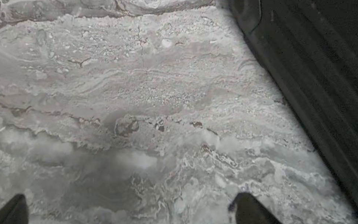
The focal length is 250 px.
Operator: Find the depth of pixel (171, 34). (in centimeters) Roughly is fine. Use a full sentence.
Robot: Seen from the camera, pixel (171, 34) lies at a depth of 26 cm.
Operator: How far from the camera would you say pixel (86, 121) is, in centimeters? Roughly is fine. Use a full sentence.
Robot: Along the camera's viewing axis, pixel (86, 121) is 20 cm out.
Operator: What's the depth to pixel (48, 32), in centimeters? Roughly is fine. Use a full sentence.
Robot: In this image, the depth of pixel (48, 32) is roughly 21 cm.
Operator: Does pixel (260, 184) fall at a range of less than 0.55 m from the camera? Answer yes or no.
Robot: yes
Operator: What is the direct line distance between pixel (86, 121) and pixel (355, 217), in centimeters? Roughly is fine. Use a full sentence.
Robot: The distance separating pixel (86, 121) and pixel (355, 217) is roughly 24 cm.
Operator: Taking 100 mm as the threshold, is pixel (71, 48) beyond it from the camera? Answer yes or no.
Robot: yes
